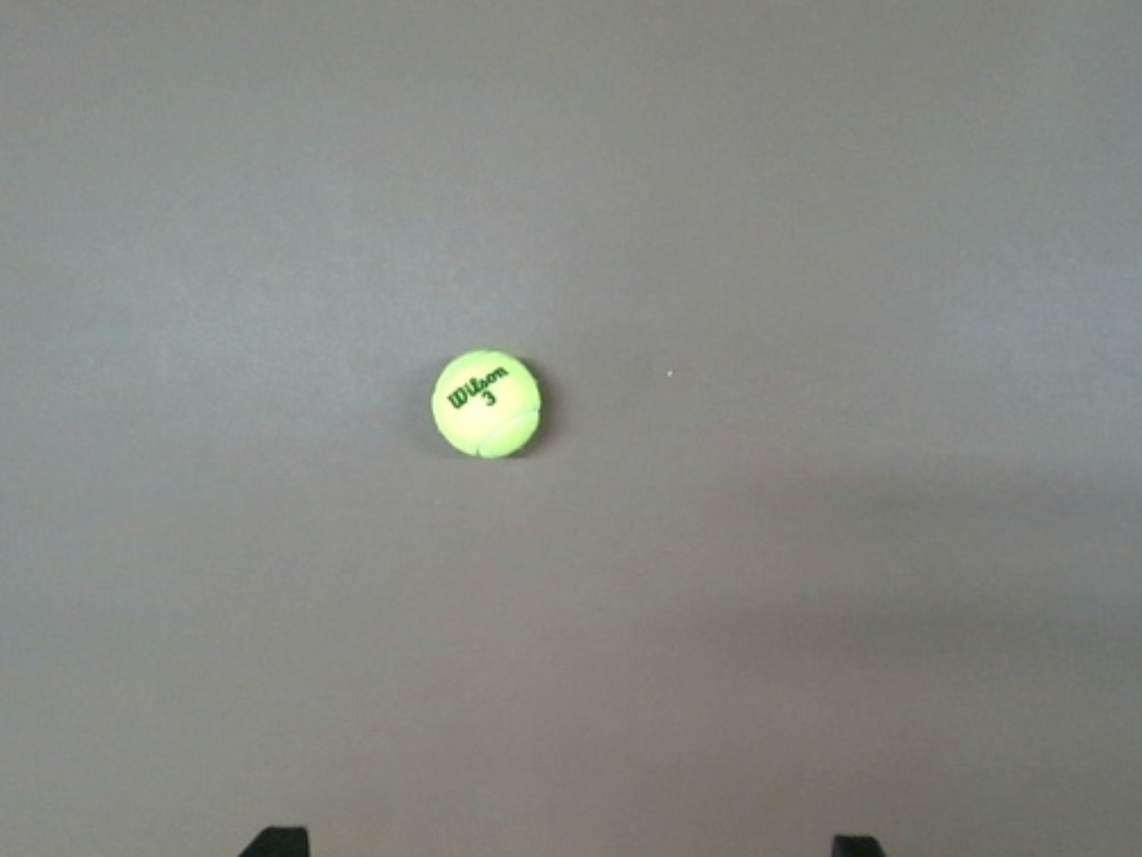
* **the tennis ball measured width:** 6.6 centimetres
* **the tennis ball depth from viewpoint:** 54.8 centimetres
